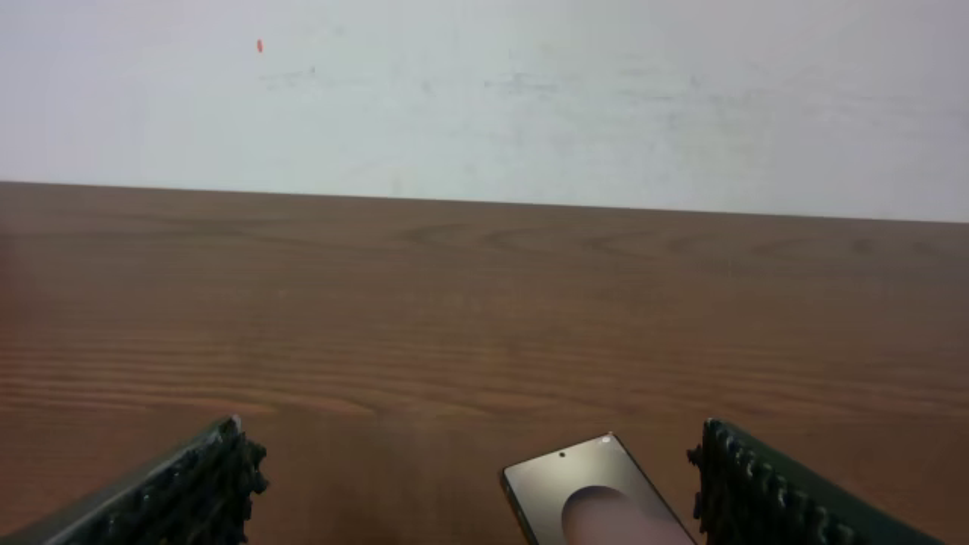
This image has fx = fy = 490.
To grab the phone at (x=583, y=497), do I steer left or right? right
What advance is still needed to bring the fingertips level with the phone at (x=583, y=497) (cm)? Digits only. 11.5
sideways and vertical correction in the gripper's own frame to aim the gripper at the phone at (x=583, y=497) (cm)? 5.2 to the right, 15.4 down
